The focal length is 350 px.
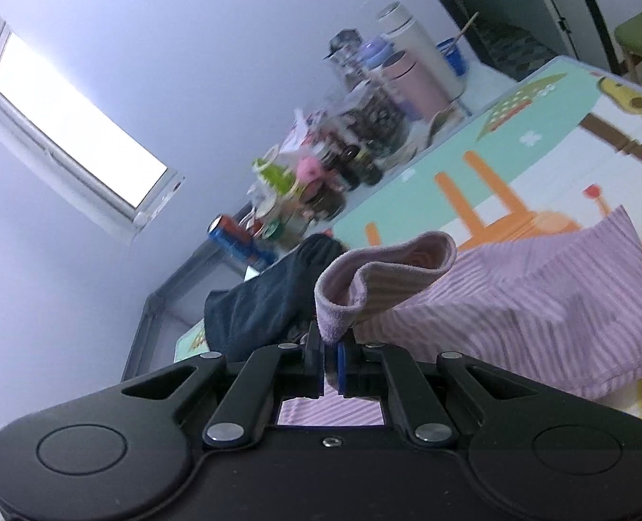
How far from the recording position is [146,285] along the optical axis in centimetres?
195.3

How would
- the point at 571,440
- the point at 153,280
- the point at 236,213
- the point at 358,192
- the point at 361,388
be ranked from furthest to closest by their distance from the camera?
the point at 153,280
the point at 236,213
the point at 358,192
the point at 361,388
the point at 571,440

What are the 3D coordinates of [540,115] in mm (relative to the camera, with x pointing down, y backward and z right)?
(-228, -452, 350)

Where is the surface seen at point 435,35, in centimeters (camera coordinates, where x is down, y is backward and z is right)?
(-85.5, -110.4, 43.2)

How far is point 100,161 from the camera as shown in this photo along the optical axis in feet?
5.102

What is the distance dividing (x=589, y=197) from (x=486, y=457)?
404mm

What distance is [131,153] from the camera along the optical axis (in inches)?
60.94

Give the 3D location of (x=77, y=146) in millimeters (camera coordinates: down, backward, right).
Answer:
(-579, -1473, -1292)

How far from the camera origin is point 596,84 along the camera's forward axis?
1.263 feet

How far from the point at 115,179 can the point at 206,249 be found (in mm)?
648

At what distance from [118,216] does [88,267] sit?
13.38 inches

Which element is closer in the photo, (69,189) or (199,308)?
(69,189)

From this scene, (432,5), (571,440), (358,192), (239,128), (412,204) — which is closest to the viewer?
(571,440)

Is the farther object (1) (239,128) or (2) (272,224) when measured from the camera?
(1) (239,128)

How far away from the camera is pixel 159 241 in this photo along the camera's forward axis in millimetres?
1746

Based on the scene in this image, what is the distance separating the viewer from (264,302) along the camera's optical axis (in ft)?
1.888

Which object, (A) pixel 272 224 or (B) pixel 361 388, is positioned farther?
(A) pixel 272 224

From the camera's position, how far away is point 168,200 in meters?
1.595

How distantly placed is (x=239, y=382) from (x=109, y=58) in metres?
1.610

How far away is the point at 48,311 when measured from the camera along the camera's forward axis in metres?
1.380

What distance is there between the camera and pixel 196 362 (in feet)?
0.270

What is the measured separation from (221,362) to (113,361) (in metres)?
1.948

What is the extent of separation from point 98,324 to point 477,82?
1.977 meters
